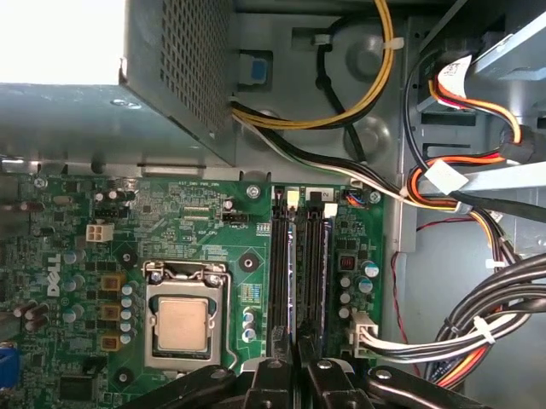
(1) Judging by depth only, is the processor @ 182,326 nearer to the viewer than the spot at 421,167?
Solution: no
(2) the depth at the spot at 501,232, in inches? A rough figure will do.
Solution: Roughly 7 in.
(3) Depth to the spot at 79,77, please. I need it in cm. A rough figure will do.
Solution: Its depth is about 6 cm.
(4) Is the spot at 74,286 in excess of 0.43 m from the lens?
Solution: no
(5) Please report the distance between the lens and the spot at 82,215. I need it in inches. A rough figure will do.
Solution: Roughly 8 in.
